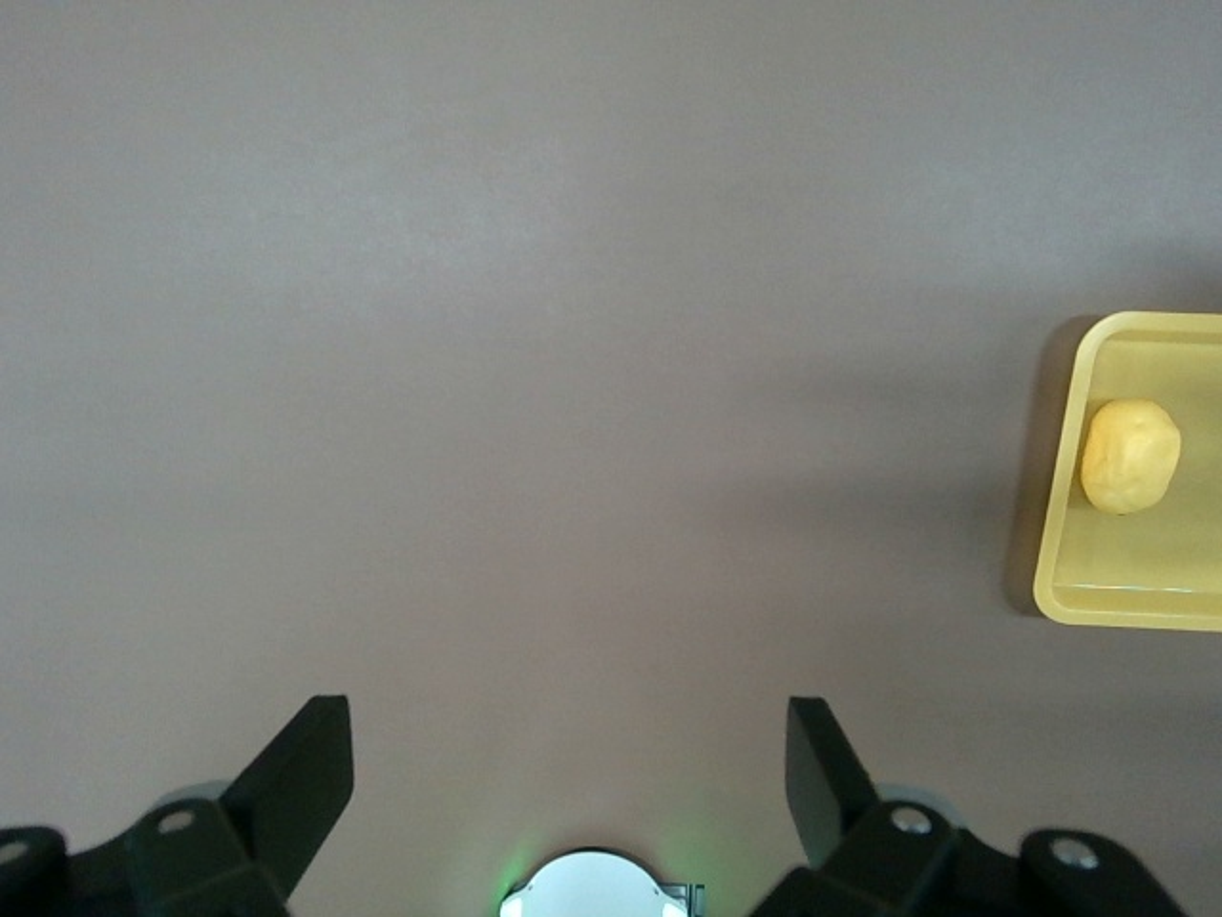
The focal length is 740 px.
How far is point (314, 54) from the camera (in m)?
0.569
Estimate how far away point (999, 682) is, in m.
0.651
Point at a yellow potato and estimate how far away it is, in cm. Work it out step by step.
Location: (1131, 457)
Edge pixels: (1116, 513), (1145, 400)
Apparent size = √((1145 - 1116)² + (513 - 400)²) = 117 px
Physical size ≈ 9.0 cm
Distance = focal length × physical size / apparent size = 740 × 9.0 / 117 = 56.9 cm
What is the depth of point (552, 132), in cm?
57.2
